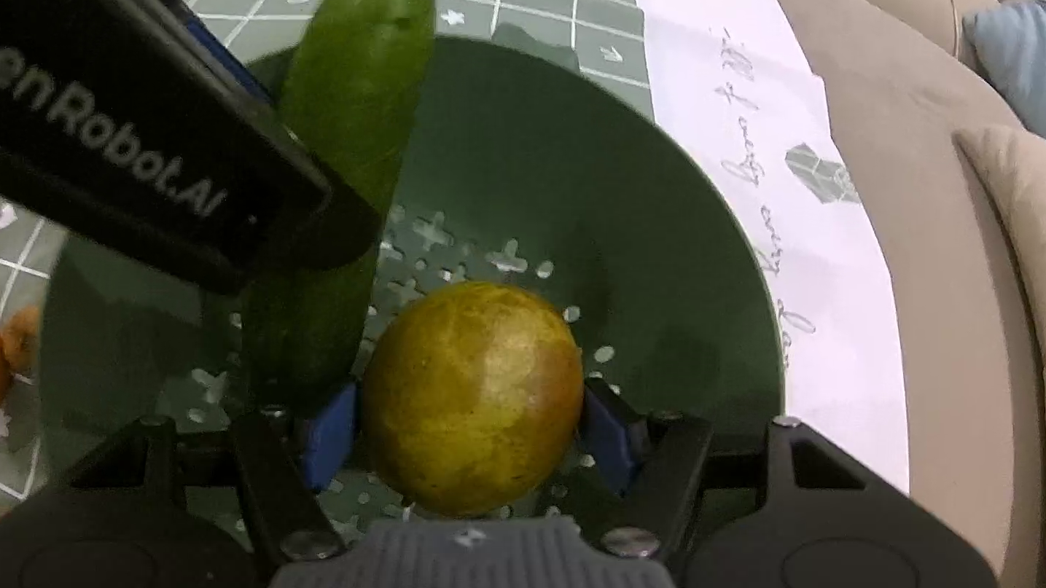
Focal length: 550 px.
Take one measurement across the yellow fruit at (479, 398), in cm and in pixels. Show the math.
Physical size ≈ 5.1 cm
Opposite edges: (363, 401), (581, 396)
Size in the image = √((581 − 363)² + (401 − 396)²) = 218 px
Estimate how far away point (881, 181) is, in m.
0.30
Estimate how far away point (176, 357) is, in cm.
16.2
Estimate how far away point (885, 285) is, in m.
0.25
